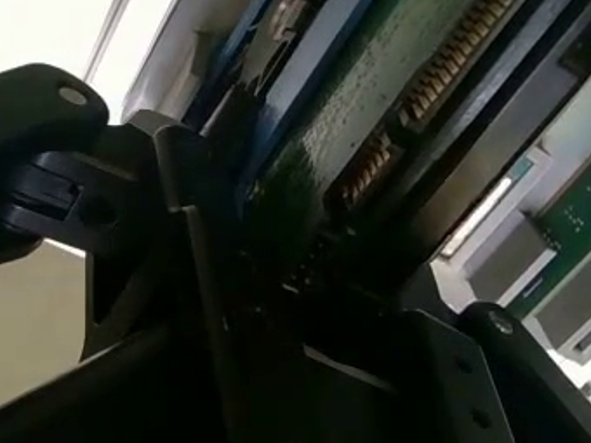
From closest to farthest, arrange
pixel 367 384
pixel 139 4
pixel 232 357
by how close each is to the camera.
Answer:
1. pixel 232 357
2. pixel 367 384
3. pixel 139 4

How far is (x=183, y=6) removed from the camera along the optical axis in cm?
22.6

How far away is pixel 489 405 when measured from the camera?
0.312 feet

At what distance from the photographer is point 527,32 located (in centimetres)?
9.8

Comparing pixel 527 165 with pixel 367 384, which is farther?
pixel 527 165

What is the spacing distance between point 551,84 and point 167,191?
0.060m

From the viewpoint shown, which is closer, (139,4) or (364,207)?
(364,207)

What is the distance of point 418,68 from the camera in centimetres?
10.6

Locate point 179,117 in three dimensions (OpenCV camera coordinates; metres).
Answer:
(-0.040, -0.036, 0.234)

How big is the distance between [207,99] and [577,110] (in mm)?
128

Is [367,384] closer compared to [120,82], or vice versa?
[367,384]

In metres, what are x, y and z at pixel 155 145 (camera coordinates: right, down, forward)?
(-0.026, -0.014, 0.126)

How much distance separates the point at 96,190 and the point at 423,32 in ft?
0.189

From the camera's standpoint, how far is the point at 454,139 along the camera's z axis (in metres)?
0.106

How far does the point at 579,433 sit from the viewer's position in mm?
103

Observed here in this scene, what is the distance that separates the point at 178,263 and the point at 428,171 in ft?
0.135

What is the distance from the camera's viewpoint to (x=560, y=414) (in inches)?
4.15

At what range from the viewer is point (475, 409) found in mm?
93

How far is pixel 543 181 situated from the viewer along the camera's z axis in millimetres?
255

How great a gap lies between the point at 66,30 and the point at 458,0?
0.169 metres

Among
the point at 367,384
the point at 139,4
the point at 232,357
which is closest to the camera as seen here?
the point at 232,357

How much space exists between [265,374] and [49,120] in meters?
0.051

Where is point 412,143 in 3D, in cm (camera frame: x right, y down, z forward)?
(1.8, -1.2, 10.8)
